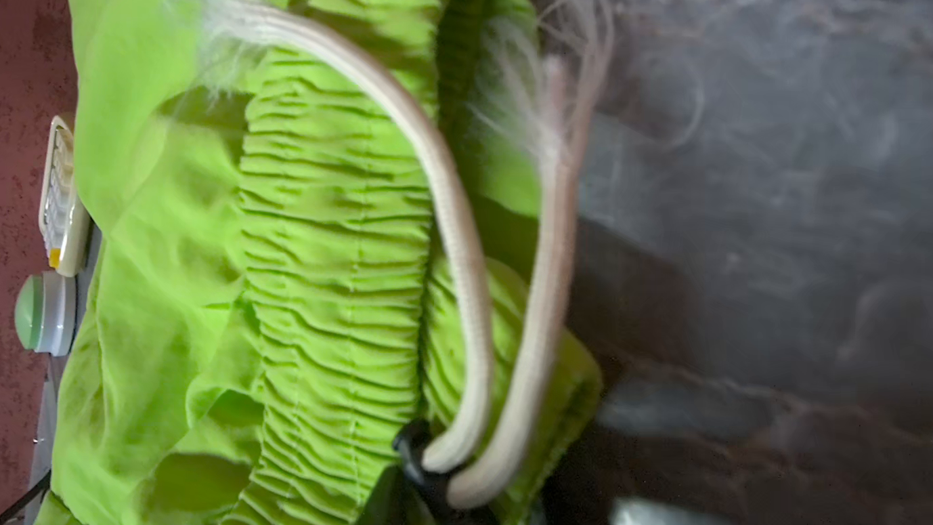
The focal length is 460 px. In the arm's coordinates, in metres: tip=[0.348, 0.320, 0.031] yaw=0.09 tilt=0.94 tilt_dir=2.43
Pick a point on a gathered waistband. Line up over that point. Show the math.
Gathered waistband: at (336, 234)
Where the gripper would land: (453, 496)
Error right in the image ≈ -0.011 m
Error up in the image ≈ 0.050 m
Image right, in the arm's axes = (cos(yaw), sin(yaw)) = (cos(0.09), sin(0.09)) = (0.996, 0.090)
Image up, in the arm's axes = (-sin(yaw), cos(yaw)) = (-0.090, 0.996)
Move = error right × image right + error up × image up = -0.011 × (0.996, 0.090) + 0.050 × (-0.090, 0.996) = (-0.015, 0.049) m
Goal = tip + move = (0.348, 0.320) + (-0.015, 0.049) = (0.333, 0.369) m
Distance to move = √((-0.015)² + 0.049²) = 0.051 m
Already lined up (within 0.02 m)? 0.051 ≥ 0.02, so no
